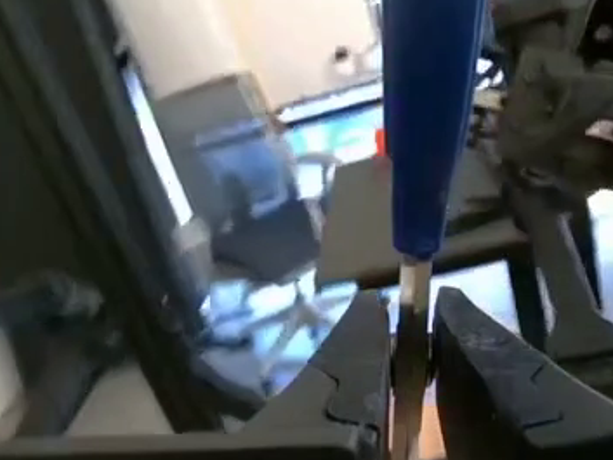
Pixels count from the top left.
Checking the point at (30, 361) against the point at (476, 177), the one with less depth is the point at (476, 177).
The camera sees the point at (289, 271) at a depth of 6.5ft.
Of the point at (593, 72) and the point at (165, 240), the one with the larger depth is the point at (165, 240).
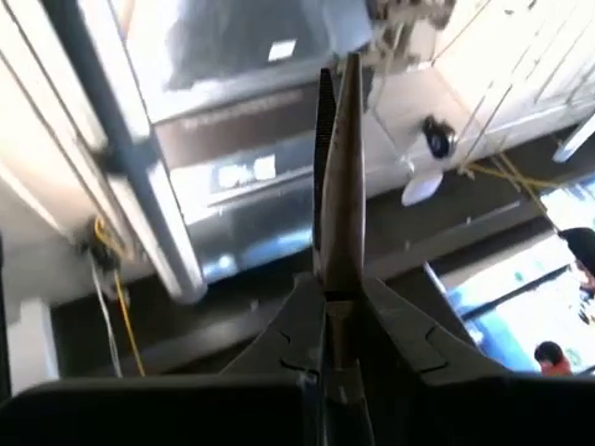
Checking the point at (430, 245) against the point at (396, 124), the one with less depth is the point at (396, 124).
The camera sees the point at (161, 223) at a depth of 5.2ft.
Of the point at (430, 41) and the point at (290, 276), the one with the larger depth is the point at (290, 276).
